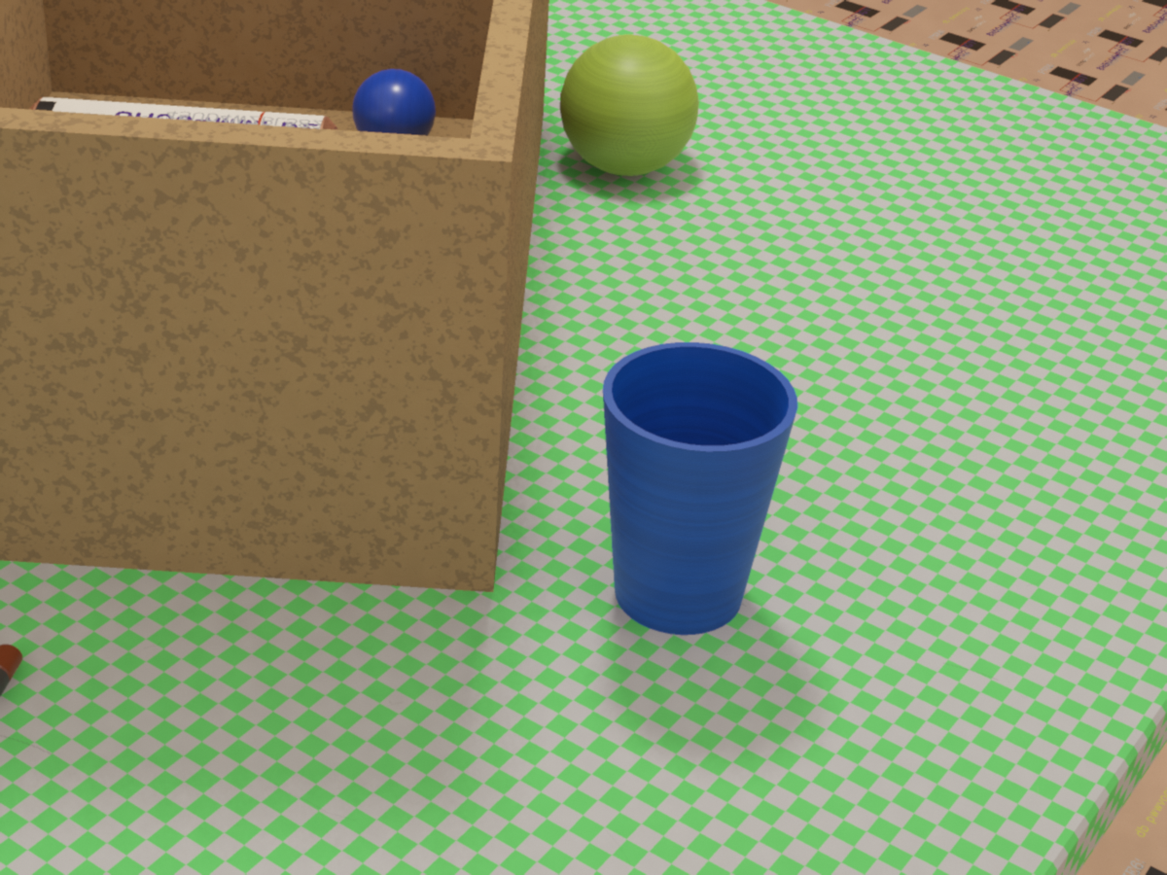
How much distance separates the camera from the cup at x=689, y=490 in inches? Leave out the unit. 25.7
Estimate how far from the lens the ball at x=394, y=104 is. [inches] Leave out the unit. 37.3
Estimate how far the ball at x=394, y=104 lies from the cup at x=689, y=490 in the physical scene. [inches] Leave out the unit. 14.3
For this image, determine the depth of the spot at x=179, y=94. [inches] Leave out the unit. 39.6
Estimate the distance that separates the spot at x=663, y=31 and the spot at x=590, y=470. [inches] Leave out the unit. 16.6
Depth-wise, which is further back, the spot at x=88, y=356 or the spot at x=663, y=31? spot at x=663, y=31
